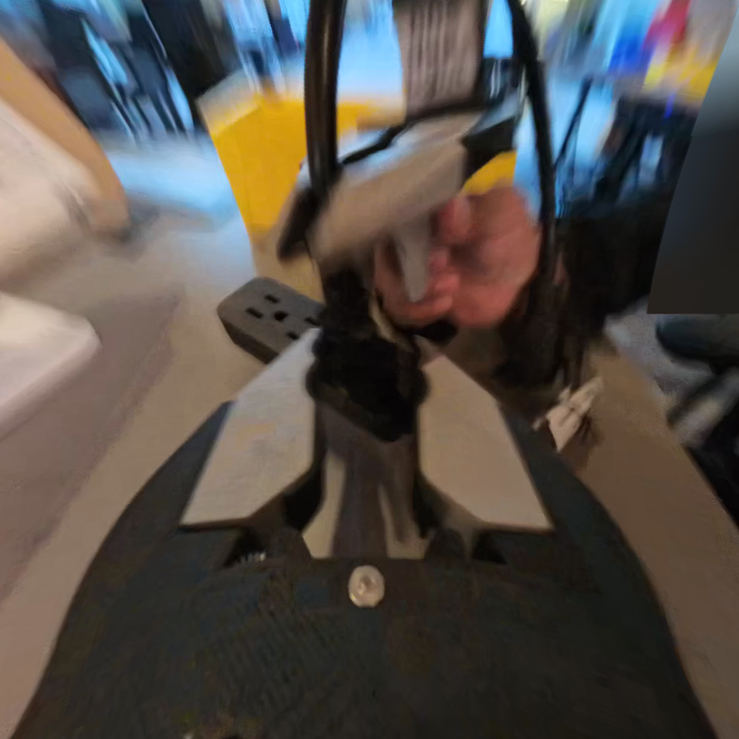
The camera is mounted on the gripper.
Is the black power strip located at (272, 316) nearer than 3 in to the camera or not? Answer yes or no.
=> no
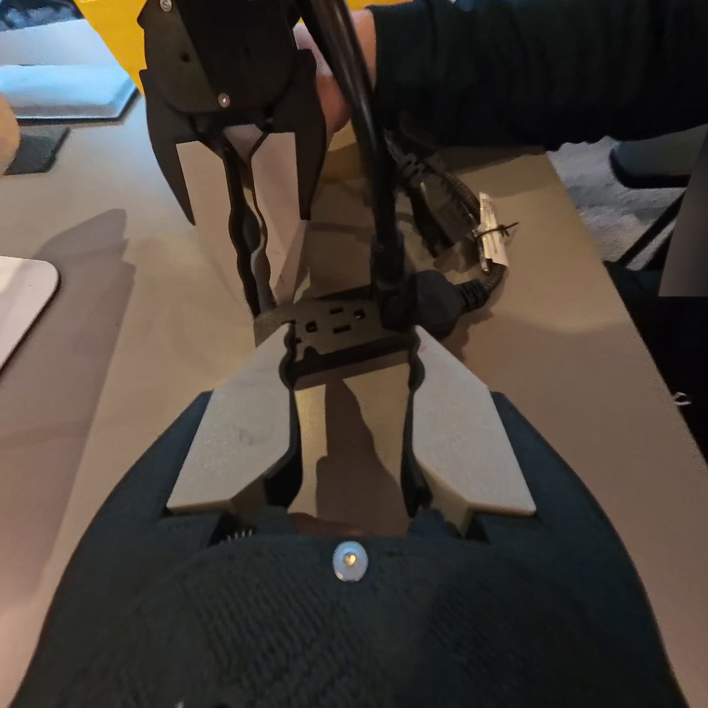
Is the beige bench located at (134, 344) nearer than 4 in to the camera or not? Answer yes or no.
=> no
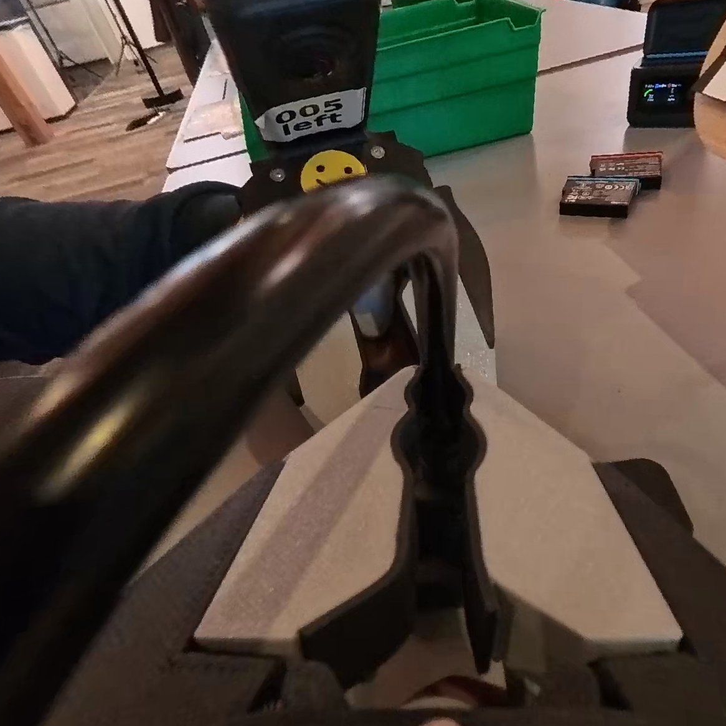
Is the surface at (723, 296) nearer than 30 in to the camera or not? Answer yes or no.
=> yes
